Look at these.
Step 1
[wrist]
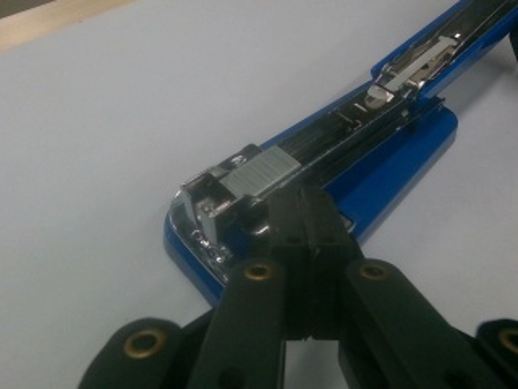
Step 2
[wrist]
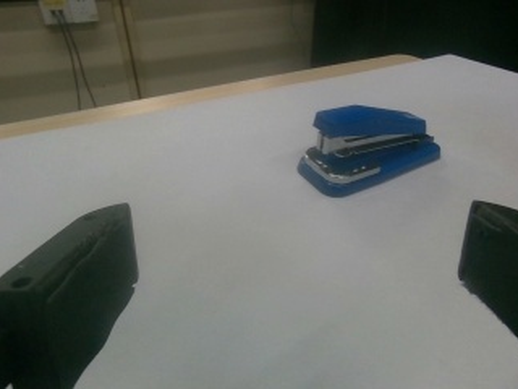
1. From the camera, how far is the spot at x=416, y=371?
16.8 cm
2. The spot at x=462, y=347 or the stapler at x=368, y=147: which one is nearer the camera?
the spot at x=462, y=347
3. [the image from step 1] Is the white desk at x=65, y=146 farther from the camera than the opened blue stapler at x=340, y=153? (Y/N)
Y
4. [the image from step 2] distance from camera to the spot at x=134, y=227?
25.0 cm
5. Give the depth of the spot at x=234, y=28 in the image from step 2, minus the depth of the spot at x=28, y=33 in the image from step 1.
127.0 cm
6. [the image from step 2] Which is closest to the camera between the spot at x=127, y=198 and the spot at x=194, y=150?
the spot at x=127, y=198
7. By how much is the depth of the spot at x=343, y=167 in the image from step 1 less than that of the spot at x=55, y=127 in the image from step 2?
30.1 cm
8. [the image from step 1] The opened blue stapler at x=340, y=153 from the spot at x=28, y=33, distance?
28.2 cm
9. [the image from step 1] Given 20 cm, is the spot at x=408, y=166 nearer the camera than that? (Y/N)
Y
